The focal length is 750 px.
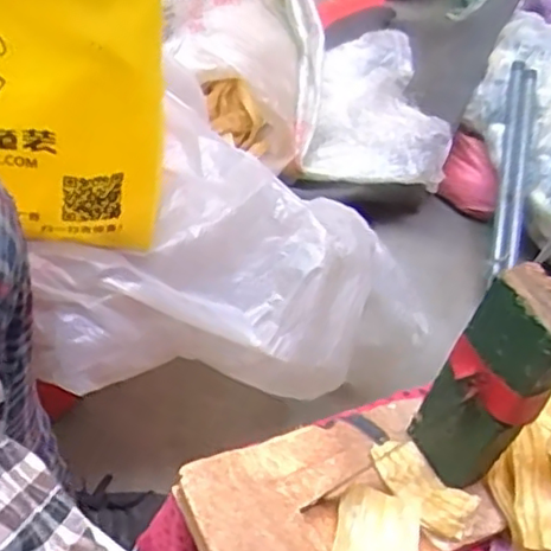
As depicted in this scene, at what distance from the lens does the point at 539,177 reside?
3.443 feet

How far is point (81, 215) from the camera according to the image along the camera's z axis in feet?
1.647

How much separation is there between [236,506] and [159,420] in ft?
1.465

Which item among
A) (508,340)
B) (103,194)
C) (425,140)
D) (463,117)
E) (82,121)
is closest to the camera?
(508,340)

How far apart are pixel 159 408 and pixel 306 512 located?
0.453m

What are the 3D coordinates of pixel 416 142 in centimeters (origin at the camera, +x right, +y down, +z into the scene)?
(18.6, -17.6, 100.5)

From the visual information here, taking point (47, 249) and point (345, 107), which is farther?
point (345, 107)

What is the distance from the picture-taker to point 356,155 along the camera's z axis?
1027 mm

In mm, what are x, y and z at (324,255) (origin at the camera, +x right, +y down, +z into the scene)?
(38, -16, 595)

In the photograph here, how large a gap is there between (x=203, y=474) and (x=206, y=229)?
0.274 meters

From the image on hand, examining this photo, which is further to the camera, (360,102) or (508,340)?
(360,102)

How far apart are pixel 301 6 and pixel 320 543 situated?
881mm

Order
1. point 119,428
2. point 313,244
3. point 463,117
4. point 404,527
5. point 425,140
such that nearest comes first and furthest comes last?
point 404,527 < point 313,244 < point 119,428 < point 425,140 < point 463,117

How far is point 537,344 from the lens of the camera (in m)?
0.288

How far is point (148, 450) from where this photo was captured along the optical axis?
0.758 metres

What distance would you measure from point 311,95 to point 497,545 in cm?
78.6

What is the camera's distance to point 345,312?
0.657 meters

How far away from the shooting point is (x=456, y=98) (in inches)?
46.33

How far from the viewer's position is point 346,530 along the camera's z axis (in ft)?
1.075

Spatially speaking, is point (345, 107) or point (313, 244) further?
point (345, 107)

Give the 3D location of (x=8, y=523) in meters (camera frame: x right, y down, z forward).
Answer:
(-0.095, 0.088, 0.261)

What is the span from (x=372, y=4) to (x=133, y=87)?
1.091 meters

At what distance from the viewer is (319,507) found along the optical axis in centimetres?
33.8
